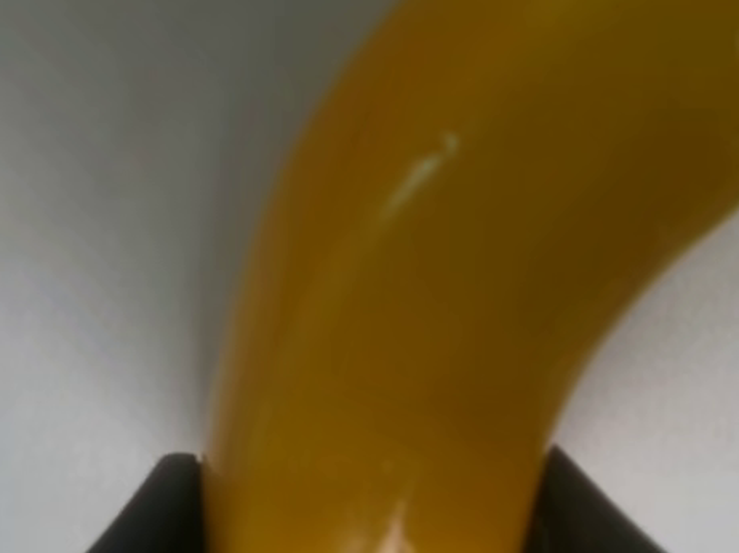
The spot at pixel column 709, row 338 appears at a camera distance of 119 millimeters.
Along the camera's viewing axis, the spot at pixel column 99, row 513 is 139 millimeters out.
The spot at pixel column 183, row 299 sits 122 millimeters from the camera.
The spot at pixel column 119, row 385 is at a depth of 128 millimeters.
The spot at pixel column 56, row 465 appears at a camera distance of 135 millimeters.
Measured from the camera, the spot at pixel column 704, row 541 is 132 millimeters away.
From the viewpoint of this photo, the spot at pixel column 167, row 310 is 123 millimeters away.
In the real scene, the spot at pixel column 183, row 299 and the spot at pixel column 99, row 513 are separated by 38 millimeters, point to point.
